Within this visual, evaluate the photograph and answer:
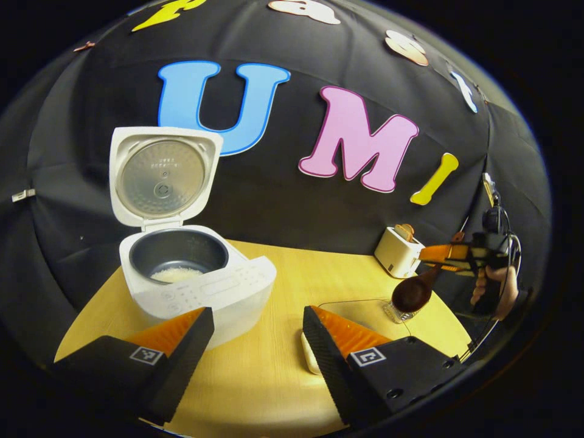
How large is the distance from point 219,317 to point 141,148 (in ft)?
1.151

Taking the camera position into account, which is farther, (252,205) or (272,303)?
(252,205)

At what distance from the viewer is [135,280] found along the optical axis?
217mm

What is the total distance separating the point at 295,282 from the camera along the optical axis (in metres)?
0.551

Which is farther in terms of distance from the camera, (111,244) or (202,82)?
(111,244)

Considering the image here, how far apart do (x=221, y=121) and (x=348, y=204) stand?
1.564ft

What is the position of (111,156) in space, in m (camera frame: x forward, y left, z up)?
(0.210, 0.302, 0.129)

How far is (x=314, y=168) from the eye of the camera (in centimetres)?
52.9

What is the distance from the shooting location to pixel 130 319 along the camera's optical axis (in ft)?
0.786

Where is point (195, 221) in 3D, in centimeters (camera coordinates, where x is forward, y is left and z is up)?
(57.5, 31.0, -0.9)

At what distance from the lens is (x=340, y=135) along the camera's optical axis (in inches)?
18.73

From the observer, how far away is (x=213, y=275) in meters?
0.244

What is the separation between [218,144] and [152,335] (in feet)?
1.369

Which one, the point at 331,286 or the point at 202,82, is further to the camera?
the point at 331,286

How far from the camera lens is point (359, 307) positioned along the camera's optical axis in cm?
49.3

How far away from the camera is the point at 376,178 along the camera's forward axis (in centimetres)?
57.8

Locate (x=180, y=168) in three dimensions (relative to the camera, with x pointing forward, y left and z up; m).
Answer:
(0.353, 0.231, 0.126)

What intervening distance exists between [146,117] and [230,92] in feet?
0.752

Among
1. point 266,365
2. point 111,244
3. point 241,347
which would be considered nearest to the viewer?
point 266,365

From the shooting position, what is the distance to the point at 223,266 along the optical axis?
12.83 inches

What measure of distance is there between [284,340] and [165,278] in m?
0.306

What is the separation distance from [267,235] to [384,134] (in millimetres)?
536

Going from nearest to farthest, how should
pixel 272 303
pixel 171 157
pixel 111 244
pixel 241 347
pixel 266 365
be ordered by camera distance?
pixel 266 365
pixel 241 347
pixel 171 157
pixel 272 303
pixel 111 244
